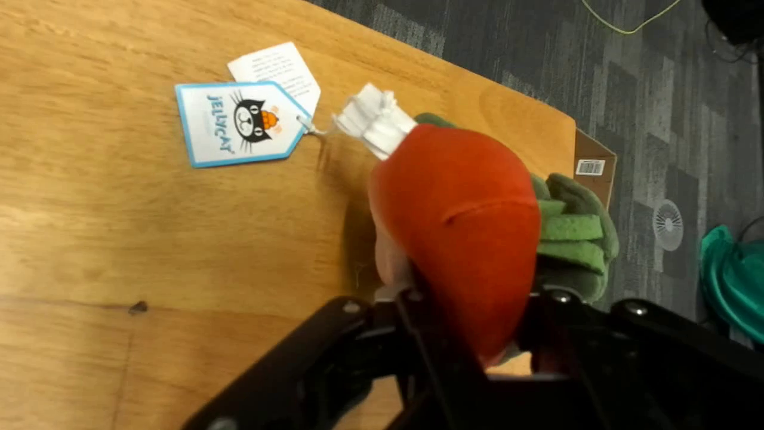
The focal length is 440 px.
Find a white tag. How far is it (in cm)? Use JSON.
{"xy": [242, 129], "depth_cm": 18.2}
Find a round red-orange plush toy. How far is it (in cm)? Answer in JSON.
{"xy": [455, 206], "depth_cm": 13.1}
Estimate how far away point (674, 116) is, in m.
1.867
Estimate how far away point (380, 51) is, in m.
0.218
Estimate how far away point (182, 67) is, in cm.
17.6
